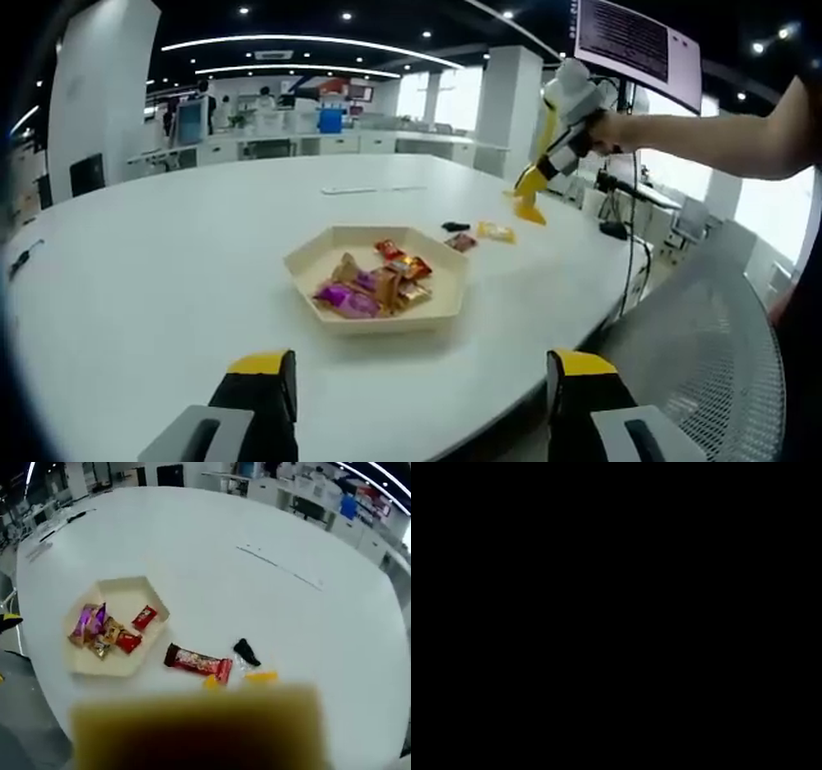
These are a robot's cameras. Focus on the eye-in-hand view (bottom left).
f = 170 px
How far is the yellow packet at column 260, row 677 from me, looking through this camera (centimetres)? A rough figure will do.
The yellow packet at column 260, row 677 sits about 23 centimetres away.

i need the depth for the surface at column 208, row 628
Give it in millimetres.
Estimated at 292 millimetres.

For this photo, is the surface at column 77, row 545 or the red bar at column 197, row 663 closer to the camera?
The red bar at column 197, row 663, by the look of it.

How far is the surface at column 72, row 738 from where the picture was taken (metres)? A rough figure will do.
The camera is 0.16 metres from the surface at column 72, row 738.

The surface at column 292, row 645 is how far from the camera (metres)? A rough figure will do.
Close to 0.28 metres.

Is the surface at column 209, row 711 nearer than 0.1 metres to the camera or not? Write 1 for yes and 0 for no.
0

